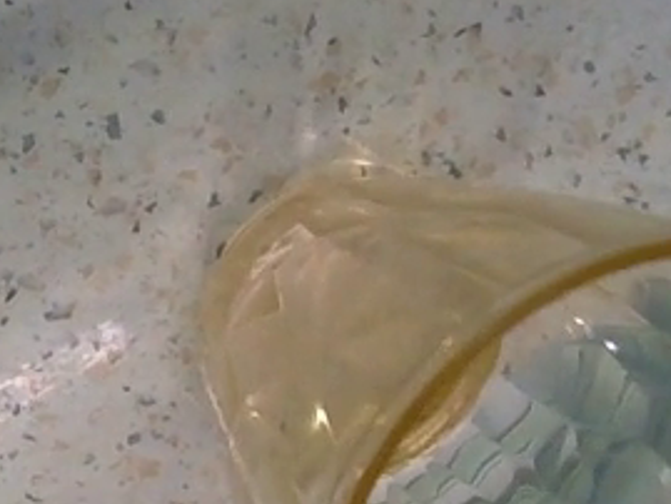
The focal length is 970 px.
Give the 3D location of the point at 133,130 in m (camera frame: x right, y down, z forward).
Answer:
(-0.032, -0.019, 0.150)

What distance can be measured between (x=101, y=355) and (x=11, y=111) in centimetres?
4.3

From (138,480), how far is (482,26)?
0.097m

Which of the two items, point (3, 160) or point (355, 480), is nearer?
point (355, 480)

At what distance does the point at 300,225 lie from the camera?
157mm

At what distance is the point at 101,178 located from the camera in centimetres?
15.0

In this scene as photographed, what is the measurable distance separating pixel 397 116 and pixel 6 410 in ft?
0.268

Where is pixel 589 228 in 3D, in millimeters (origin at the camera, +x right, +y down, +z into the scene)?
(26, -2, 104)

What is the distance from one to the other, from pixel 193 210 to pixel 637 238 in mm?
79

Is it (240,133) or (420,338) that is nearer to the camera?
(420,338)

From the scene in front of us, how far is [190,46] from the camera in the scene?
0.494 ft

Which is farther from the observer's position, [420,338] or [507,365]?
[507,365]

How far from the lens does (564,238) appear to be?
102 millimetres

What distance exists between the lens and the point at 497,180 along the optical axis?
0.178 meters

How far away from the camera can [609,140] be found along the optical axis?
186 millimetres

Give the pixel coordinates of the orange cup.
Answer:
(557, 497)

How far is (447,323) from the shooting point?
9.6 centimetres

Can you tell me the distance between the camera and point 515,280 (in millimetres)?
95
